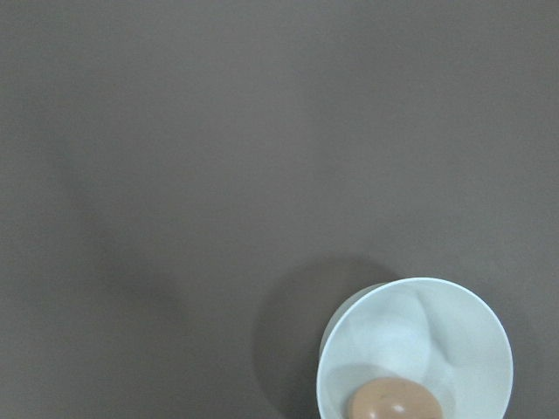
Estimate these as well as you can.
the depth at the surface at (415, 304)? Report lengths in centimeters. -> 27.7 cm
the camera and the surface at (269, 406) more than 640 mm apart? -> No
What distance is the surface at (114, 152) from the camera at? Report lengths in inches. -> 10.0 in
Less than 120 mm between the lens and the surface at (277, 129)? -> No
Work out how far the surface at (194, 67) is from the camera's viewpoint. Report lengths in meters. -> 0.261 m
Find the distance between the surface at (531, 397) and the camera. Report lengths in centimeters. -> 29.2 cm
